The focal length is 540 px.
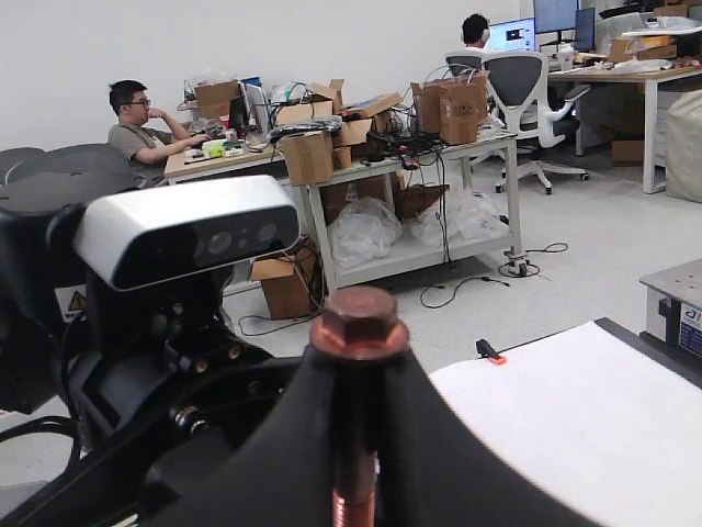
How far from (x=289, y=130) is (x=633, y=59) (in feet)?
8.780

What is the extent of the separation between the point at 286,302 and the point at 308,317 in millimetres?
127

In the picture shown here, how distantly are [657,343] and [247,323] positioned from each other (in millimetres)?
2058

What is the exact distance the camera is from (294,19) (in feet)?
12.793

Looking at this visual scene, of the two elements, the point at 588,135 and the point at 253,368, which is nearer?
the point at 253,368

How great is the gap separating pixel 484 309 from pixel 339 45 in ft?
8.314

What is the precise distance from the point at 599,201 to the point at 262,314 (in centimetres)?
221.3

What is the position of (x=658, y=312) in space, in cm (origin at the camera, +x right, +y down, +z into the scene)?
(43.8, 10.6, 77.9)

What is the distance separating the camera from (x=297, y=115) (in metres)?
2.633

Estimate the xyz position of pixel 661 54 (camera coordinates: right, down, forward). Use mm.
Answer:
(1988, -1199, 3494)

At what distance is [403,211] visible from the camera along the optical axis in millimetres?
2971

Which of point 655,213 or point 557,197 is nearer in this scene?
point 655,213

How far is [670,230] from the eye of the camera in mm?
2810

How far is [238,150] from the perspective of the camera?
289.0cm

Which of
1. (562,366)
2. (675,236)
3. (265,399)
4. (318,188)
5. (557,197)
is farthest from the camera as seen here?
(557,197)

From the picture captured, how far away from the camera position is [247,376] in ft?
0.635

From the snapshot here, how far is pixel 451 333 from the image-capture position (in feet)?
7.307

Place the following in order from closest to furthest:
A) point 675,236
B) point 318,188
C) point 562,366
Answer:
point 562,366 < point 318,188 < point 675,236

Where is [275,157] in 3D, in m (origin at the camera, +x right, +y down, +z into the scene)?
(-0.396, -0.402, 2.632)

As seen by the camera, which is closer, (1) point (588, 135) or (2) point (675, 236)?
(2) point (675, 236)

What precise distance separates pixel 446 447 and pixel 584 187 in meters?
3.923

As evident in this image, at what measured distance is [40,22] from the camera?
3422 mm

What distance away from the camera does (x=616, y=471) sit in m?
0.538
